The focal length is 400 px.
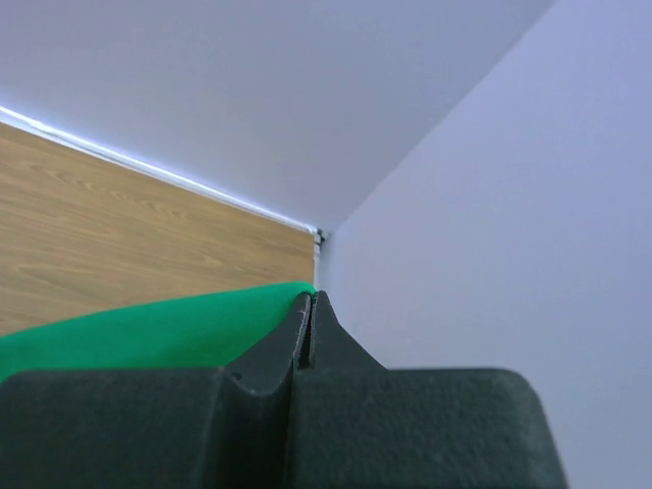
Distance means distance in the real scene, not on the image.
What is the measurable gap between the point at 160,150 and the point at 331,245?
1.239ft

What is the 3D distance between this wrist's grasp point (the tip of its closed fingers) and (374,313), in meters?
0.504

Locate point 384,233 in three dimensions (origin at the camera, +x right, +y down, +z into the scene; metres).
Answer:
(0.096, -0.022, 0.688)

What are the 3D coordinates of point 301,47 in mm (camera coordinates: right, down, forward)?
(-38, -275, 549)

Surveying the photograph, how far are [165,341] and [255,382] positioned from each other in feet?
0.295

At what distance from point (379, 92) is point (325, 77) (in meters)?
0.084

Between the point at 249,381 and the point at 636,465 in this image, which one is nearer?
the point at 249,381

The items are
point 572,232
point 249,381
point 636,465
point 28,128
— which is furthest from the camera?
point 28,128

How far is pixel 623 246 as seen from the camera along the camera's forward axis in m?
0.346

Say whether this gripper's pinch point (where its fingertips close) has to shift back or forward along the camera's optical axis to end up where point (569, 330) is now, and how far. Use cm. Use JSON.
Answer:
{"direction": "forward", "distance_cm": 21.5}

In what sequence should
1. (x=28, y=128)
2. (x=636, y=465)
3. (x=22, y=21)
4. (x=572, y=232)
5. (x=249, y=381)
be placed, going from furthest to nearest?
(x=28, y=128) → (x=22, y=21) → (x=572, y=232) → (x=636, y=465) → (x=249, y=381)

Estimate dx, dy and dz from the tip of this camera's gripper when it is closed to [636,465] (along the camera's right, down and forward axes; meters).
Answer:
(0.233, 0.142, 0.144)

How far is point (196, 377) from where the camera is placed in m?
0.034

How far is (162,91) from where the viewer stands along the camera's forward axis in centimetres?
60.8

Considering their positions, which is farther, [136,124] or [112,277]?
[136,124]

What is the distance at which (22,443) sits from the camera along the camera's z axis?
0.031m

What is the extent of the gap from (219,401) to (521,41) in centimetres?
63.1

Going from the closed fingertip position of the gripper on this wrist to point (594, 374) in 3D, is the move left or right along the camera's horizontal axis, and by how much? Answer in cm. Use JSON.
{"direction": "right", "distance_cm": 23.1}

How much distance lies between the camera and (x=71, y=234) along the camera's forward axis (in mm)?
588

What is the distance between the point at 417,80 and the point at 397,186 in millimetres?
178

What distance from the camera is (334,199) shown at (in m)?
0.793

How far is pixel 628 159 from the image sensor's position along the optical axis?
0.364 m

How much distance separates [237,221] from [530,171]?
50.8 centimetres

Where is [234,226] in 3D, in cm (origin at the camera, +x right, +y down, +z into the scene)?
(-17.6, -3.7, 75.0)

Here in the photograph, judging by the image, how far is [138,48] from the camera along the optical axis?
0.554 m

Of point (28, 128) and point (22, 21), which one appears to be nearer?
point (22, 21)

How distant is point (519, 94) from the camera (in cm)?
50.6
